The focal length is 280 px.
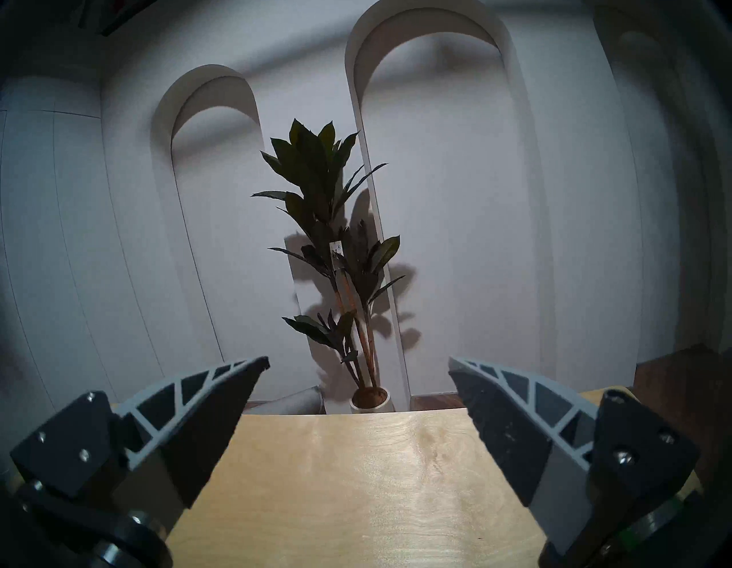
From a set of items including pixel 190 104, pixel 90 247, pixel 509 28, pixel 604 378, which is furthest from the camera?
pixel 190 104

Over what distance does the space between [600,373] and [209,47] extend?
9.161 feet

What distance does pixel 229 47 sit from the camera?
1292mm

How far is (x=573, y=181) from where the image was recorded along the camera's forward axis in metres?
1.125

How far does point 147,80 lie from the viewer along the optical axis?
55.44 inches

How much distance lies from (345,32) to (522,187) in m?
1.161

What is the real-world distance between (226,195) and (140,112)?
793 mm

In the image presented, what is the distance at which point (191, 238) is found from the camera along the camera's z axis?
179.7 centimetres

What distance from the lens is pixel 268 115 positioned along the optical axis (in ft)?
4.403

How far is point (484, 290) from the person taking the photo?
1.495 meters

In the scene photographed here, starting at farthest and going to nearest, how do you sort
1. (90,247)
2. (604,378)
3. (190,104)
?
(190,104) → (90,247) → (604,378)

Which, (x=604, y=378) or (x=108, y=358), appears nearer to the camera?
(x=604, y=378)

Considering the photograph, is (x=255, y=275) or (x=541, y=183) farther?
(x=255, y=275)

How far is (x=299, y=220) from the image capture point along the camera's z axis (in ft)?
3.831

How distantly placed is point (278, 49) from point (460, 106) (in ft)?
3.202

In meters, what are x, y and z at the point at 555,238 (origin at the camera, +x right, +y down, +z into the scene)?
(0.905, -0.200, 1.196)

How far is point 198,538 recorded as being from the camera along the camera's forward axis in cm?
27.5

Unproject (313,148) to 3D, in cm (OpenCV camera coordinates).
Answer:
(-17.4, -50.2, 102.1)

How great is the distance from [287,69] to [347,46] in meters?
0.319

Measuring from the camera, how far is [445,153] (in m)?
1.390

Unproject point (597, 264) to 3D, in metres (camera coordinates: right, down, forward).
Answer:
(1.127, -0.082, 1.173)

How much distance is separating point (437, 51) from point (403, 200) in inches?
31.69

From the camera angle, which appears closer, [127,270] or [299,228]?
[299,228]
